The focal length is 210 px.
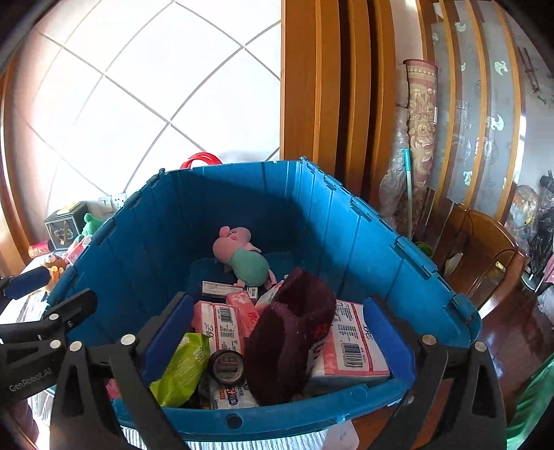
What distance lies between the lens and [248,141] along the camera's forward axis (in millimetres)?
803

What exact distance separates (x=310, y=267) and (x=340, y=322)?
28.8 centimetres

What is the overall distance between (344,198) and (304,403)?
302 mm

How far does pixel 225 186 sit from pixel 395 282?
19.21 inches

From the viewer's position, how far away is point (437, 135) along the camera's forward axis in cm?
83.4

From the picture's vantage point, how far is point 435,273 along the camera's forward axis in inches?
6.28

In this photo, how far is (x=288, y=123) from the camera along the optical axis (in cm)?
70.0

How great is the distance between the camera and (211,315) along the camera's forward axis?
1.033 ft

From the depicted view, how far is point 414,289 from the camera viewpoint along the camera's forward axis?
18.3 centimetres

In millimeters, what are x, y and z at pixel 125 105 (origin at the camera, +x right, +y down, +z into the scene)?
(-603, -518, 570)

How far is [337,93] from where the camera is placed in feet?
2.070

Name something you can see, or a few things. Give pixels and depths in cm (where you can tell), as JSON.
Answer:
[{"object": "green shirt", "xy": [242, 256], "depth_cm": 53.3}, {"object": "big blue plastic crate", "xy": [346, 221], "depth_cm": 33.0}, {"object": "dark maroon knitted hat", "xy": [291, 332]}]

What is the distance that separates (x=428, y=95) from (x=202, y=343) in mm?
1223

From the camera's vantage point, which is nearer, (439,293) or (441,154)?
(439,293)

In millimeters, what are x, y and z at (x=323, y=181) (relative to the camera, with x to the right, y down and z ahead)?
(95, -107, 415)

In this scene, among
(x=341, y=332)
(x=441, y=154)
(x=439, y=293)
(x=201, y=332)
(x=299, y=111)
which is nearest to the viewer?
(x=439, y=293)

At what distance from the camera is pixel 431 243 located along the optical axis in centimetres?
111.9

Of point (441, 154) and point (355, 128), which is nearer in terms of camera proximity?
point (355, 128)
